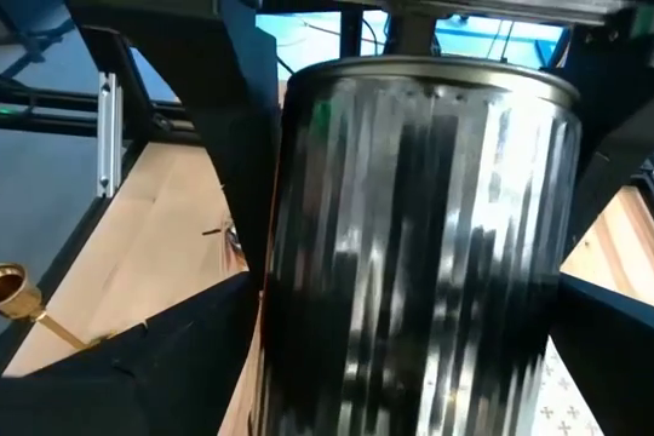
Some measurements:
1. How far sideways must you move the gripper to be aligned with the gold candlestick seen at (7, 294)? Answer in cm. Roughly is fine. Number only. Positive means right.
-24
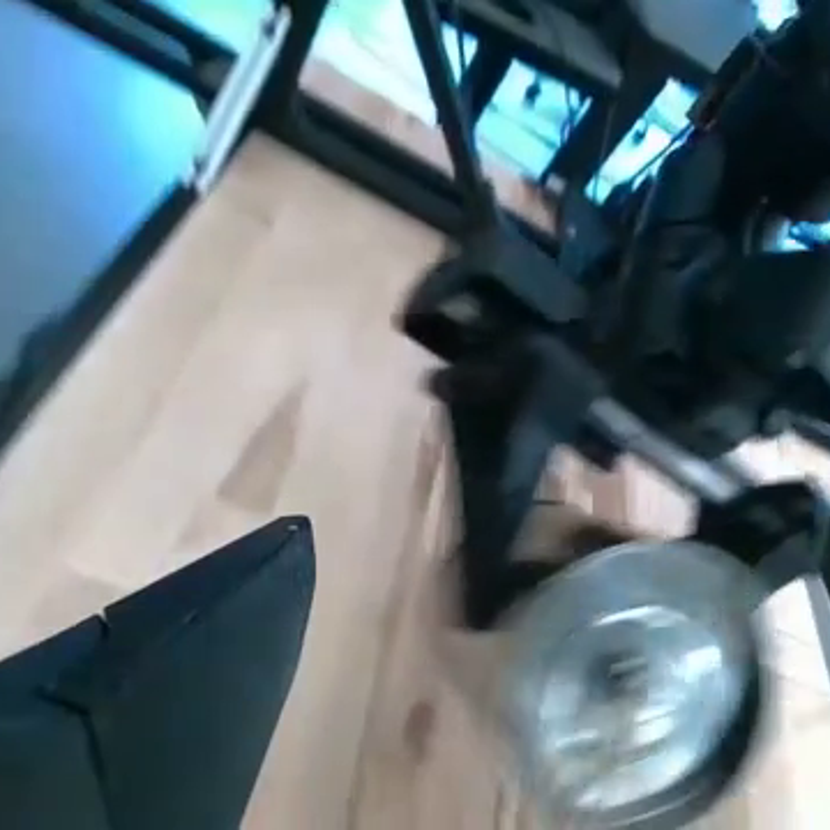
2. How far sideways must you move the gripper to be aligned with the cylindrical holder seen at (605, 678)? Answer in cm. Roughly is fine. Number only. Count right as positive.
+1
